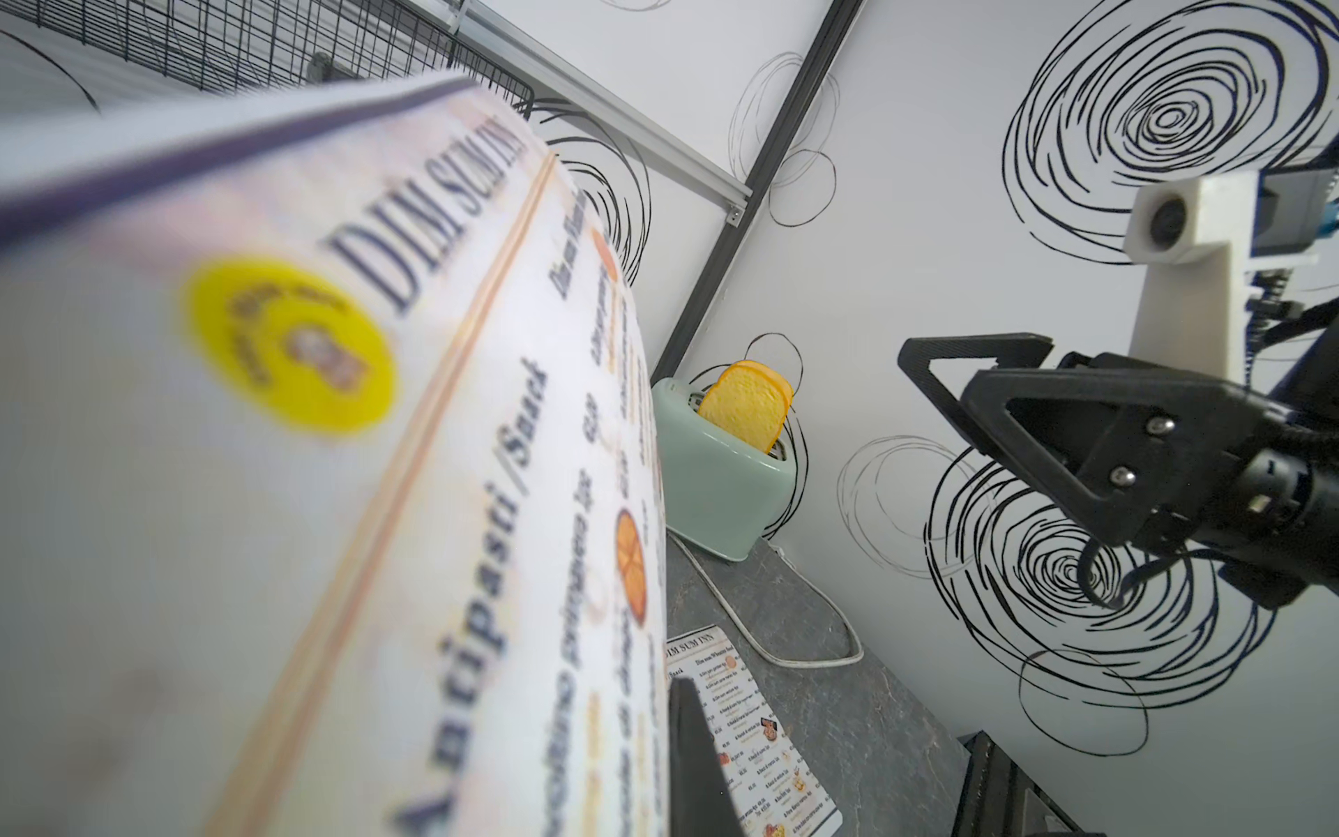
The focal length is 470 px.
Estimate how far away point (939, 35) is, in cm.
65.5
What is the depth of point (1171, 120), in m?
0.508
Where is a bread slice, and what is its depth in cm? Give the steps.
Pixel: (746, 402)
Edges: (716, 382), (784, 420)
Size in the image = sqrt((784 - 716)**2 + (420 - 382)**2) = 78 px
Real size ~ 10.0 cm
Distance = focal length * real size / size in the image = 470 * 10.0 / 78 = 60.3 cm
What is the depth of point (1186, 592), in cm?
51.6
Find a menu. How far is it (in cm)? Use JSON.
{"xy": [783, 803], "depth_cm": 42.8}
